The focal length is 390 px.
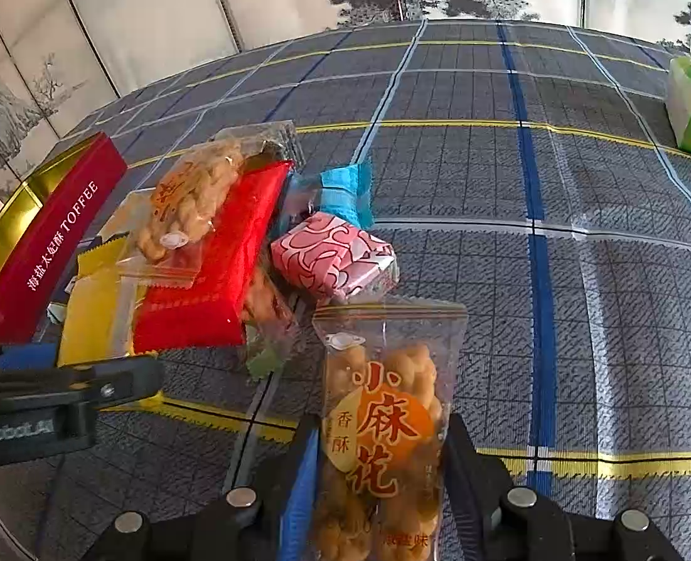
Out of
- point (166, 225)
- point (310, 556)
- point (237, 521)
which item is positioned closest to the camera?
point (237, 521)

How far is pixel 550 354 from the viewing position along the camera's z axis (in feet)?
0.41

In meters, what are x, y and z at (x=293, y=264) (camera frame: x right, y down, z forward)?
(-0.021, -0.007, 0.155)

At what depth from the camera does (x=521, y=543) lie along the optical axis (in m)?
0.06

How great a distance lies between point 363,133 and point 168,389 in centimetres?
20.3

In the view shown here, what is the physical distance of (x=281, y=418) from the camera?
0.448 ft

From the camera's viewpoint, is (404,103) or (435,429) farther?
(404,103)

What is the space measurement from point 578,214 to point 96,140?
1.297ft

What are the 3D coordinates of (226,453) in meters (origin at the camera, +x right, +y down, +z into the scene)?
(-0.047, 0.064, 0.132)

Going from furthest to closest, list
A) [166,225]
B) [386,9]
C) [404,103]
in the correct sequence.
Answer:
[386,9], [404,103], [166,225]

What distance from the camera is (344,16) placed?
0.85 m

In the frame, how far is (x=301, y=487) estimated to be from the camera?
83 mm

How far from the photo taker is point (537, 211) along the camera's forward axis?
17.3cm

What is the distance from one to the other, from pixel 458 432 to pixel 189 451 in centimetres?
10.5

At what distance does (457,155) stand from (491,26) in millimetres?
352

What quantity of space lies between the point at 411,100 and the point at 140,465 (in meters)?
0.30

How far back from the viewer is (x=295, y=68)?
0.40 meters

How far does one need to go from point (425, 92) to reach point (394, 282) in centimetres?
20.7

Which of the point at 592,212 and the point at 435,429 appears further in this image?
the point at 592,212

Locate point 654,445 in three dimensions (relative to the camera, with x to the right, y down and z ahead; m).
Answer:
(0.106, 0.054, 0.092)

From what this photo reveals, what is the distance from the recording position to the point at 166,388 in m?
0.16

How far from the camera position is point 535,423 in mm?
112

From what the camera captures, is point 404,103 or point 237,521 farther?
point 404,103
